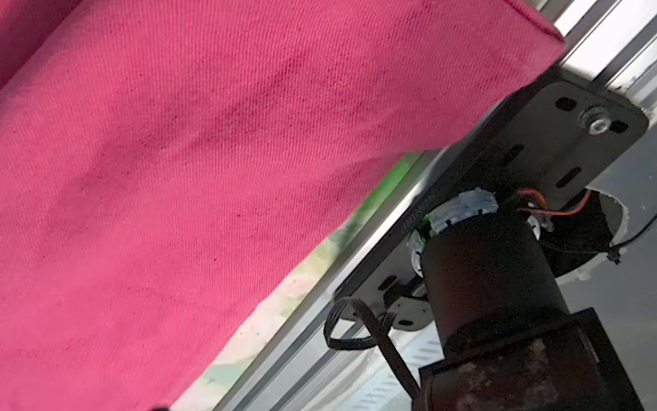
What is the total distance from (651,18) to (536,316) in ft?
0.42

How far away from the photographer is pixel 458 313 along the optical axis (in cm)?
26.2

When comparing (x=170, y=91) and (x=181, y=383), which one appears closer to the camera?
(x=170, y=91)

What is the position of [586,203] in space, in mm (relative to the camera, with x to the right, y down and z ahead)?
(141, -3, 314)

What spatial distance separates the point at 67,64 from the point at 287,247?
0.15 m

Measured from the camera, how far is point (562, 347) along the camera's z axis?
210 millimetres

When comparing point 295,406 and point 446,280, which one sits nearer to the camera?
point 446,280

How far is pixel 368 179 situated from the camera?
0.27 m

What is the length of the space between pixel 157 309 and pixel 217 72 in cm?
18.3

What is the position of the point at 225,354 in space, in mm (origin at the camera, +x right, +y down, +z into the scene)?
(-75, 95, 407)

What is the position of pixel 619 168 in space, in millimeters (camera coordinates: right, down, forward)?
(152, -20, 298)

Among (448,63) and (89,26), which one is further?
(448,63)

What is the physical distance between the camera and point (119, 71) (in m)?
0.20

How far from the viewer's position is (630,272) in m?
0.38

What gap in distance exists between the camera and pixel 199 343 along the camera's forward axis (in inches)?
14.68

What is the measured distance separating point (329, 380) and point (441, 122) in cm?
26.1

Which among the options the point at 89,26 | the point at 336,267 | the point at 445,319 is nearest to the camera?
the point at 89,26

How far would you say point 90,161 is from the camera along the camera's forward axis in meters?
0.23

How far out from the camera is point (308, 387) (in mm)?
454

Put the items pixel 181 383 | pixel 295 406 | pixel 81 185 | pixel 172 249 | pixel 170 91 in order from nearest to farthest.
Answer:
pixel 170 91
pixel 81 185
pixel 172 249
pixel 181 383
pixel 295 406

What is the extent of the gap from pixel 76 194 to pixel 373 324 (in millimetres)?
167

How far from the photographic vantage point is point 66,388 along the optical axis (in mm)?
394

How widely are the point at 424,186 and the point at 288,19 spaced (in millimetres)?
132
